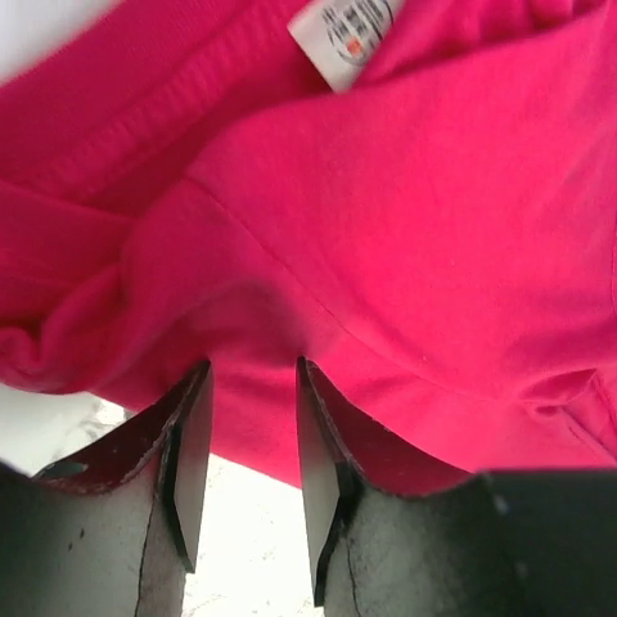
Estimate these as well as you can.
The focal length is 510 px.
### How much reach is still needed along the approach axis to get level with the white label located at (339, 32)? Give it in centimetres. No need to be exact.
5 cm

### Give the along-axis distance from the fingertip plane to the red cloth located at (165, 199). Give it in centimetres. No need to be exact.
2 cm

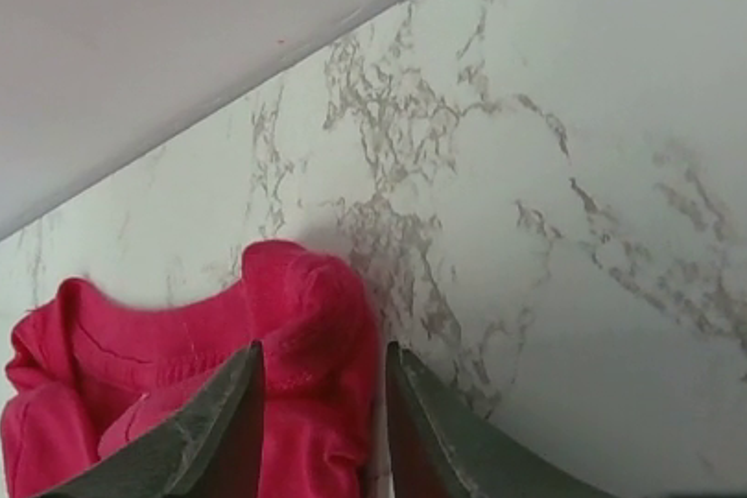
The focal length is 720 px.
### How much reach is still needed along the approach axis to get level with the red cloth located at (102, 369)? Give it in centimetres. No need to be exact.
7 cm

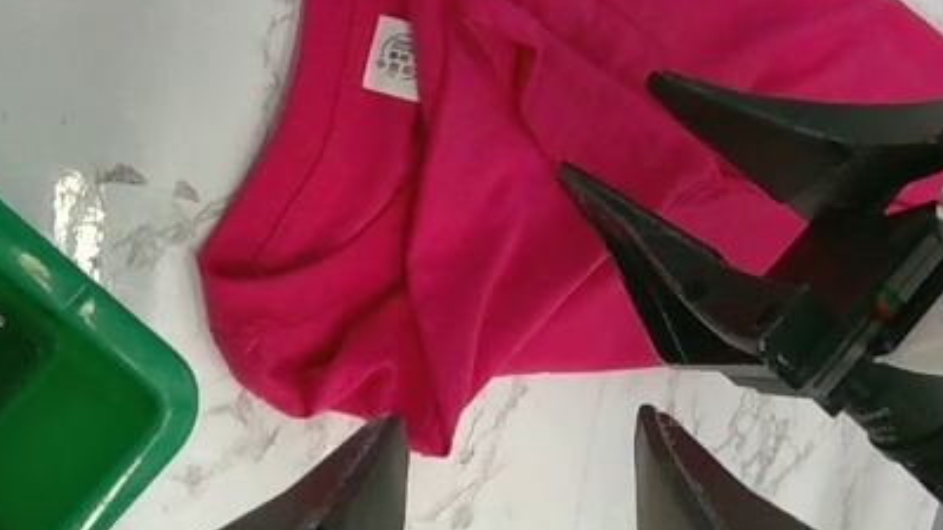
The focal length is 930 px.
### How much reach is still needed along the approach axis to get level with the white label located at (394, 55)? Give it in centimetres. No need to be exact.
19 cm

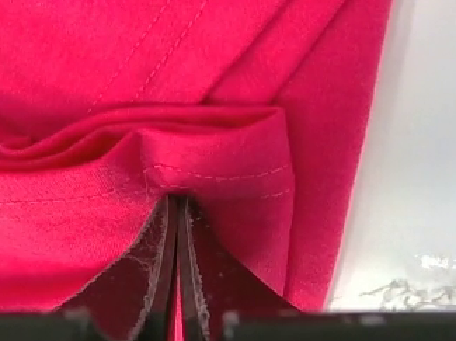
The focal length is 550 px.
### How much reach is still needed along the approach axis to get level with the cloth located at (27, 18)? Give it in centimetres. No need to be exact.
4 cm

